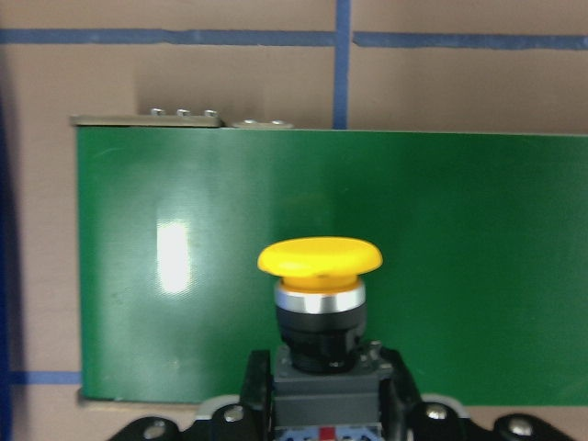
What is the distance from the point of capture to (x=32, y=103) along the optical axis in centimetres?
29.1

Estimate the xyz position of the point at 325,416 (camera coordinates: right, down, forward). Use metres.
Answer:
(0.009, 0.059, 0.129)

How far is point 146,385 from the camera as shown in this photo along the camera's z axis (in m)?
0.238

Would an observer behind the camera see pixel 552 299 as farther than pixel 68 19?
No

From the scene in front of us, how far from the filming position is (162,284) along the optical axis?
235 mm

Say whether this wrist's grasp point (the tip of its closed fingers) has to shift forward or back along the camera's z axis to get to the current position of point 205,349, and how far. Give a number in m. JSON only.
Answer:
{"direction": "forward", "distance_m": 0.077}

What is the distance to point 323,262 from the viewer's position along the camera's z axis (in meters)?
0.136

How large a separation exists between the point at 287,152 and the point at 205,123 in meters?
0.046

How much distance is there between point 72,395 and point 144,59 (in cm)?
24.7

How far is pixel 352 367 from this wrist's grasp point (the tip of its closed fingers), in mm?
28

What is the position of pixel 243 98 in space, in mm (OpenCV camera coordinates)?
(-36, -84, 291)

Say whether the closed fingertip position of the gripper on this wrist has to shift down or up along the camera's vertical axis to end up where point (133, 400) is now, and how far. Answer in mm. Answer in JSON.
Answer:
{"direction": "down", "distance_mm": 42}

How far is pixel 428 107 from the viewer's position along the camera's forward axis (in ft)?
0.959

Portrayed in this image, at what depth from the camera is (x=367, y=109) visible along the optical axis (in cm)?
29.2

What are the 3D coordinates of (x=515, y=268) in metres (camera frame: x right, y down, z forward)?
(0.121, 0.026, 0.235)

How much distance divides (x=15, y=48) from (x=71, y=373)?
0.231 metres

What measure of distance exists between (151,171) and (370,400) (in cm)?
16.2

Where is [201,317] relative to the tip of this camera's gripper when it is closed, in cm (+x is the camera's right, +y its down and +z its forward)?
(-6.5, -0.5, 7.6)

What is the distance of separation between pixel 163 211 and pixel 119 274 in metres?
0.042

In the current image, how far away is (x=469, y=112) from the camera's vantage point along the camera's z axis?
0.293 m

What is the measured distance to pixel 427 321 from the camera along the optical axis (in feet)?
0.777

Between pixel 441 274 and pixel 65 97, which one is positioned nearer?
pixel 441 274

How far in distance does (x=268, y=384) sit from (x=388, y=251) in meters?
0.117

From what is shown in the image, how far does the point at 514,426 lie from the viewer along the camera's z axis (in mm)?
104

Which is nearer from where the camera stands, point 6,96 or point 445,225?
point 445,225
